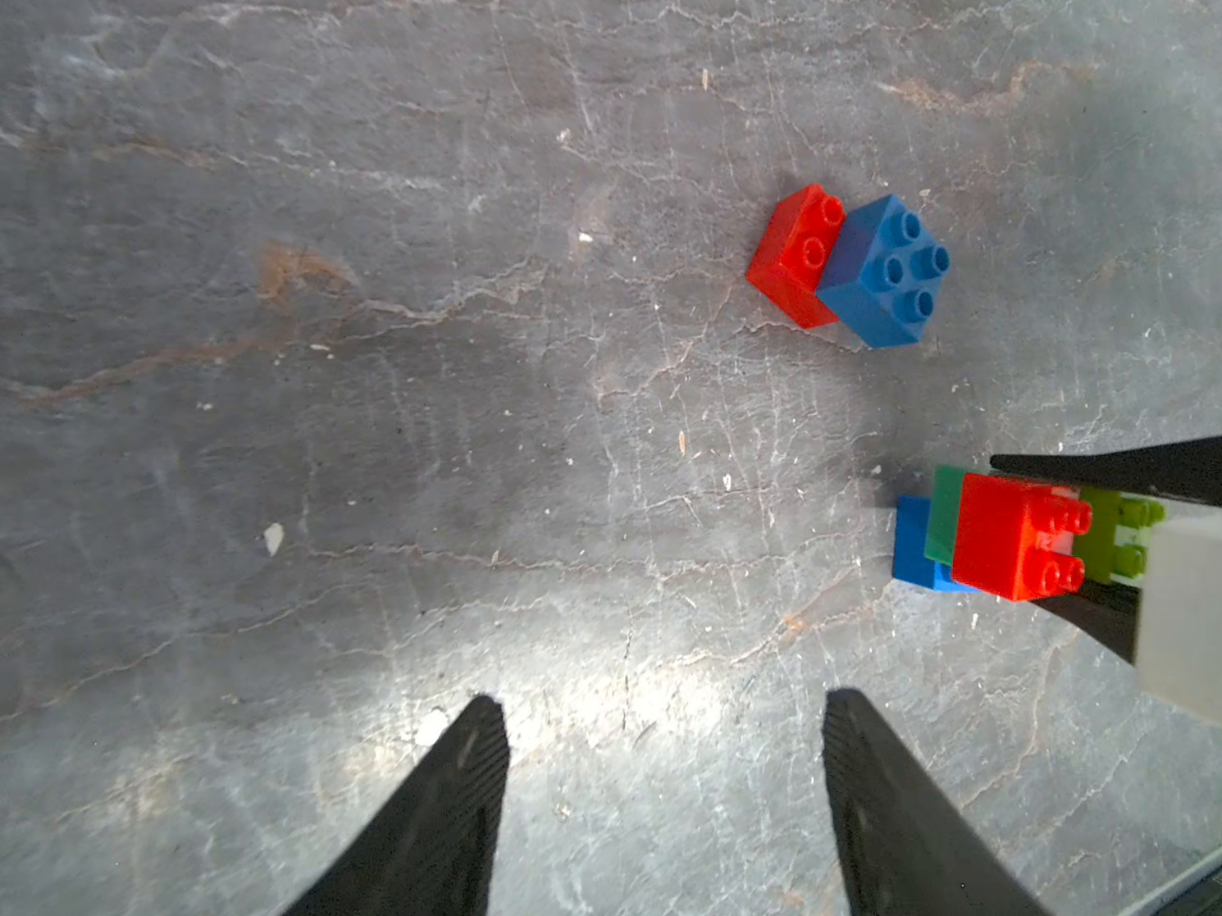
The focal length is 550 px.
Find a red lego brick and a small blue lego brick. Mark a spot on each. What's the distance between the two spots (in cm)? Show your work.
Red lego brick: at (805, 223), depth ≈ 17.8 cm
Small blue lego brick: at (887, 268), depth ≈ 16.3 cm
Difference in the image plane ≈ 2.7 cm
Depth difference = 17.8 − 16.3 = 1.5 cm
Straight-line distance = √(difference in the image plane² + depth difference²) = √(2.7² + 1.5²) = 3.1 cm
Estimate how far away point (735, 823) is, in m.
0.184
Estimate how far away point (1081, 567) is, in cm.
16.6
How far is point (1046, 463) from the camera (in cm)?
18.5
